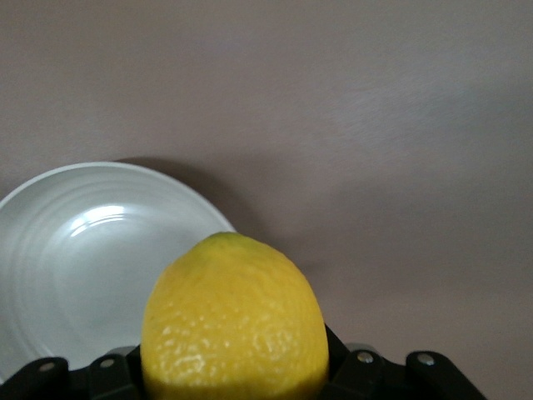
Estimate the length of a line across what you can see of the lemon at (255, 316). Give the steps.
True size ≈ 6.1 cm
Edges: (144, 316), (321, 316)
Size in pixels = 321 - 144 = 177 px
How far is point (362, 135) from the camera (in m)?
0.215
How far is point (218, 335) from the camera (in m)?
0.092
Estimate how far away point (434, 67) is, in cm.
20.9
